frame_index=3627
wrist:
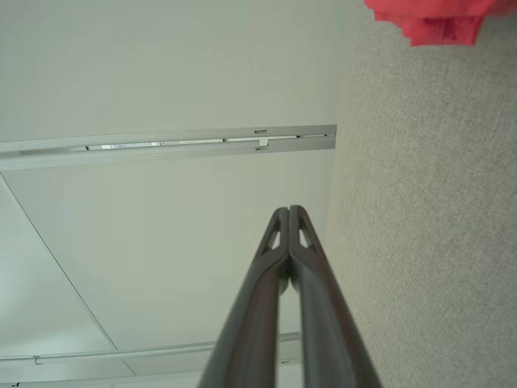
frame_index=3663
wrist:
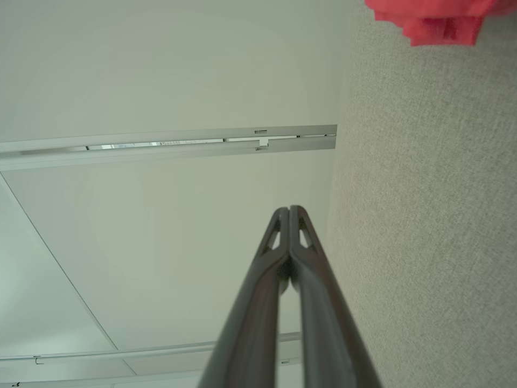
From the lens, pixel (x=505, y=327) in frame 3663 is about 0.130 meters away.
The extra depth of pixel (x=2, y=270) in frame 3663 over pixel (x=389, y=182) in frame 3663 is 0.757 meters.
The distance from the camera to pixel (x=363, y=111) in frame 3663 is 0.296 meters.
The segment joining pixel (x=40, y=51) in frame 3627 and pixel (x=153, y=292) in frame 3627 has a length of 0.861 meters.
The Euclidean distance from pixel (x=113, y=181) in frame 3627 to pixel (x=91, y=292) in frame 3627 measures 0.545 meters.
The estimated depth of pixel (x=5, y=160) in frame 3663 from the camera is 0.770 meters.
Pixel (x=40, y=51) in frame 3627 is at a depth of 0.638 meters.
